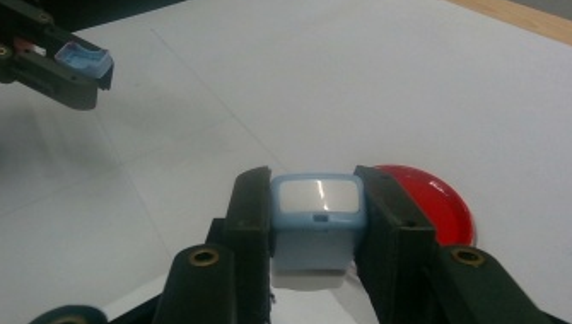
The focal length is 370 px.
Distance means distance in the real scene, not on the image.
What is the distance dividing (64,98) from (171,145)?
8.5cm

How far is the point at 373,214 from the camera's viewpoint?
0.083m

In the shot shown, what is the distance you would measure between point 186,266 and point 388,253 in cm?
3.9

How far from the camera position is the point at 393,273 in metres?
0.073

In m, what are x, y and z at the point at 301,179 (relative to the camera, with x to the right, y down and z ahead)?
(0.004, 0.004, 0.090)

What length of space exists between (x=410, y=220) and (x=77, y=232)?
0.216 meters

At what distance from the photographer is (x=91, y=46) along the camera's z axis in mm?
213

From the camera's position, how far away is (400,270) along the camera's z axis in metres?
0.073

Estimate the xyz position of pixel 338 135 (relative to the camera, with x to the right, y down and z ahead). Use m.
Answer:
(0.039, -0.019, 0.275)

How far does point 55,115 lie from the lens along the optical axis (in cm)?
31.1

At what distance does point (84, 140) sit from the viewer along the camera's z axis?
28.6 cm

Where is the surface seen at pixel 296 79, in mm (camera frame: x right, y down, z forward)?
(9, -73, 332)

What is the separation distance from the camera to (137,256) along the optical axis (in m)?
0.210

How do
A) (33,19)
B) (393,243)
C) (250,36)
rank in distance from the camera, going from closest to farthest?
1. (393,243)
2. (33,19)
3. (250,36)

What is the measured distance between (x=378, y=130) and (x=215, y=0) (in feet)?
0.977

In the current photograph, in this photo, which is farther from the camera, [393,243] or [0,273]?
[0,273]

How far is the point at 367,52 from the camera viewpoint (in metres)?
0.358

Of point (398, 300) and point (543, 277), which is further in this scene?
point (543, 277)

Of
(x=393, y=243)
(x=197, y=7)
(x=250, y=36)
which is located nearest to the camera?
(x=393, y=243)

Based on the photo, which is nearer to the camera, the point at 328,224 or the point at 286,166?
the point at 328,224

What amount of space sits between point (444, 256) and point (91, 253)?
206 mm

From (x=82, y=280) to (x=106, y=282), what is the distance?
0.014 m

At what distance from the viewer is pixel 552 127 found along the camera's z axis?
10.61 inches
